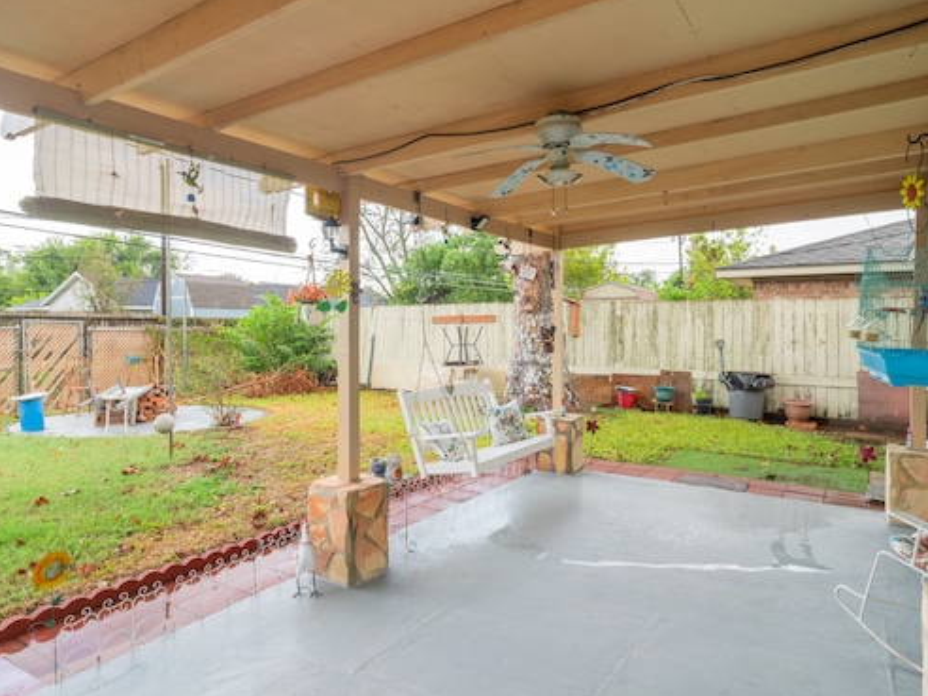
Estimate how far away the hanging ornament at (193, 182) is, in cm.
295.5
